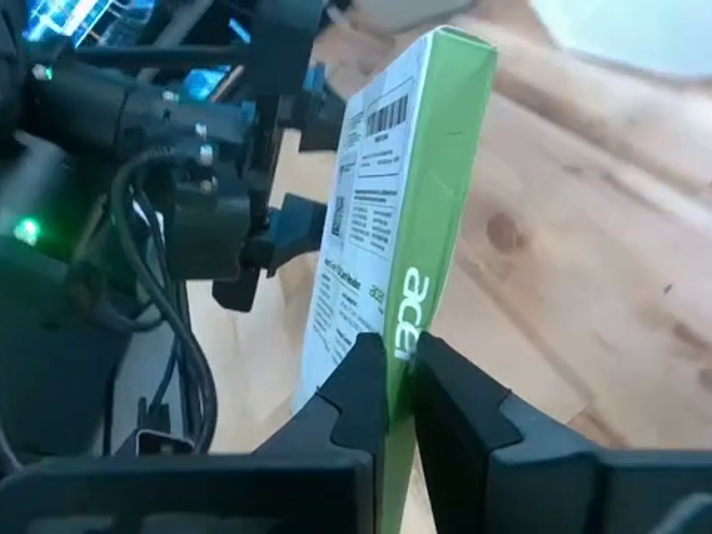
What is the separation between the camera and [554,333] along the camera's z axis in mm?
222

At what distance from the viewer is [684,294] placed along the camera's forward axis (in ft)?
0.64

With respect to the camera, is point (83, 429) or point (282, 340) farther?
point (83, 429)

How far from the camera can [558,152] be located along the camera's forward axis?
0.892 feet

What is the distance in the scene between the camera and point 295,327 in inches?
13.64

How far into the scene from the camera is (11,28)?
183 mm

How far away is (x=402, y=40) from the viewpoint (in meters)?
0.46

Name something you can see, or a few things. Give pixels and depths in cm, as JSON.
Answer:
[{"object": "flat printed packet", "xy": [384, 282], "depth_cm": 10.3}]

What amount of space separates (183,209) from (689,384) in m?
0.21

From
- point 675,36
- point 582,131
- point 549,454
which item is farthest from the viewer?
point 582,131

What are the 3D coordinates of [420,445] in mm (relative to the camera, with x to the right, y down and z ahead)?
(12, 34, 90)

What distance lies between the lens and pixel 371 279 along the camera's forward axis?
11.3cm

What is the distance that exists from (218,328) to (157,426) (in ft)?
0.32

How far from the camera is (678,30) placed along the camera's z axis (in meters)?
0.23

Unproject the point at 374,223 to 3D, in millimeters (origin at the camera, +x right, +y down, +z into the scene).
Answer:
(4, -11, 117)

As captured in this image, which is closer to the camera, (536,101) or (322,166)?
(536,101)

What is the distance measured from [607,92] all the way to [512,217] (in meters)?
0.09

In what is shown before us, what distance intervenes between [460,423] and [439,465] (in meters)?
0.01
